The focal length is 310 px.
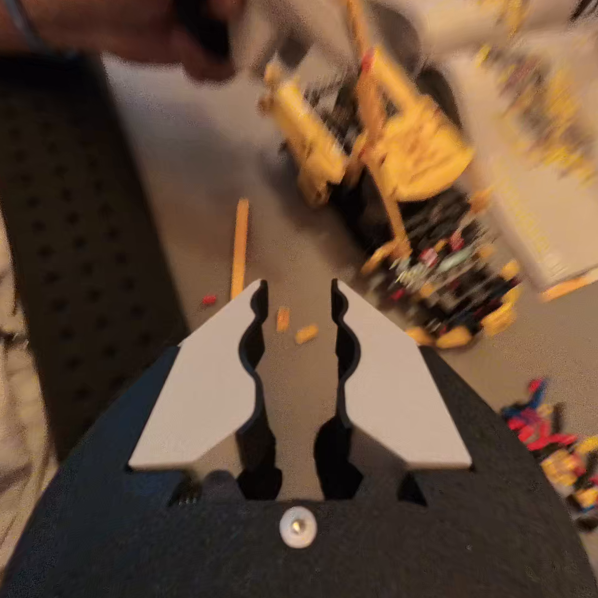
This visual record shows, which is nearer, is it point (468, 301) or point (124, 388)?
point (124, 388)

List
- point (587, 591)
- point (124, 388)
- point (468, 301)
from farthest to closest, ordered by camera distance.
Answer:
point (468, 301) → point (124, 388) → point (587, 591)

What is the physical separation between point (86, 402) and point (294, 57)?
25.3cm

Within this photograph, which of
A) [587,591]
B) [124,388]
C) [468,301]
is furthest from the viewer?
[468,301]

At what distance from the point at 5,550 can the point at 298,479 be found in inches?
7.73

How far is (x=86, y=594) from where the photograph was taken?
41 millimetres

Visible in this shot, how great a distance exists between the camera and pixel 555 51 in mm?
316

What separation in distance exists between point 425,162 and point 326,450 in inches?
8.53

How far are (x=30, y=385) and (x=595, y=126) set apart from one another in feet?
1.84

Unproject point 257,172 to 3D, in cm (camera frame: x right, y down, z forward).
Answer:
(-3.6, -11.2, 28.2)

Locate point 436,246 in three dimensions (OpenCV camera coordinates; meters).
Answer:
(0.110, -0.040, 0.244)

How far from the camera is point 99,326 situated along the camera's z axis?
0.21 m

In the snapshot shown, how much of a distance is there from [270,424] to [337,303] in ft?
0.45

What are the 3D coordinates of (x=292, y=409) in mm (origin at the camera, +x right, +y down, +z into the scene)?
(-4, 83, 225)

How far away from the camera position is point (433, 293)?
0.23 meters

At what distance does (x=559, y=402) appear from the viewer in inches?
9.48

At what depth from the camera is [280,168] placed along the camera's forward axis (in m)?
0.28

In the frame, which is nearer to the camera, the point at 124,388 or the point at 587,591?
the point at 587,591

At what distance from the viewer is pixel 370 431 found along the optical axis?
0.07 metres

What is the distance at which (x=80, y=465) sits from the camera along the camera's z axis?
0.201 ft

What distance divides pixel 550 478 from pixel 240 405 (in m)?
0.27

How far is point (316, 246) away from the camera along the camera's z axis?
26.6 centimetres
